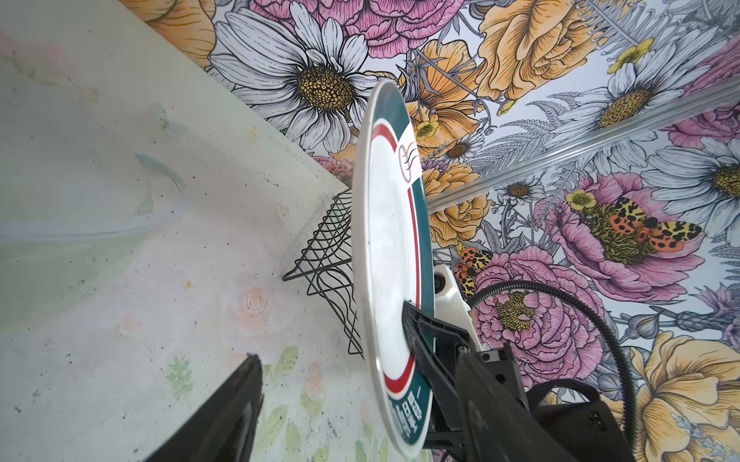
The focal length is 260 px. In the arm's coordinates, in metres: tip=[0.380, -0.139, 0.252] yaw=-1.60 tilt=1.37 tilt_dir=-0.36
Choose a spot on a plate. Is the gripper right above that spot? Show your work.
Plate: pixel (386, 170)
Going straight down, the gripper lands at: (77, 422)
Error right in the picture ≈ 0.018 m
Error up in the picture ≈ 0.122 m
Picture right, in the arm's axes = (cos(yaw), sin(yaw)) = (cos(-1.60), sin(-1.60)) = (-0.029, -1.000)
Picture up, in the arm's axes = (-sin(yaw), cos(yaw)) = (1.000, -0.029)
Move = error right * picture right + error up * picture up = 0.018 * (-0.029, -1.000) + 0.122 * (1.000, -0.029) = (0.121, -0.022) m
Goal = tip + move = (0.380, -0.139) + (0.121, -0.022) = (0.501, -0.161) m
Distance to move = sqrt(0.121^2 + (-0.022)^2) = 0.123 m
Lined up (within 0.02 m)? 0.123 >= 0.02, so no
